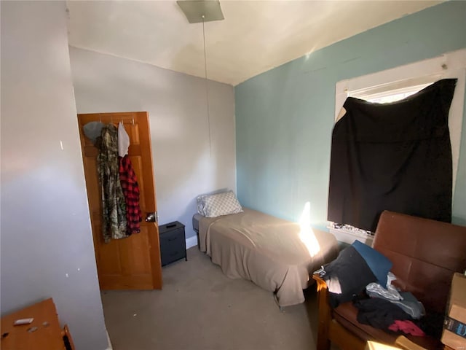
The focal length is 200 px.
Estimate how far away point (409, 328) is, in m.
1.147
